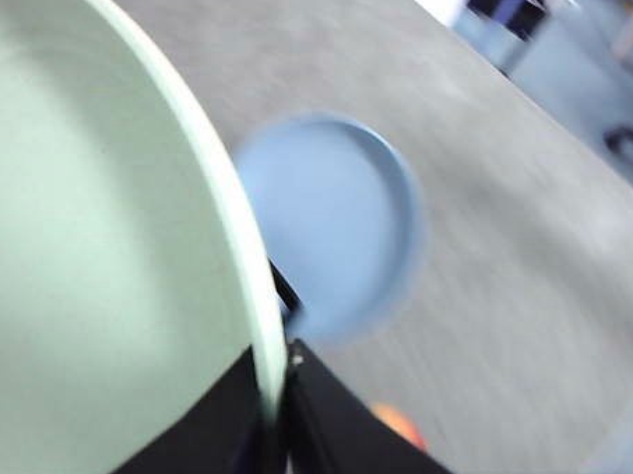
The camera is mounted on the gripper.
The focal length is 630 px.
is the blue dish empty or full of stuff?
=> it looks empty, at least in the part that's showing.
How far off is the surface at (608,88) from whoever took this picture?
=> 266.8 cm
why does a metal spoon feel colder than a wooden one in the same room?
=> metal conducts heat away from your hand faster than wood does.
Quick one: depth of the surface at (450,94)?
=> 90.0 cm
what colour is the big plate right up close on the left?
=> pale green
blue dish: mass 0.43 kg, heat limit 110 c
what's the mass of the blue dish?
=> 0.43 kg
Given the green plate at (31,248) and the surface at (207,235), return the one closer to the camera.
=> the surface at (207,235)
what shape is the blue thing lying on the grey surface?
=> it's round, like a plate or shallow dish.
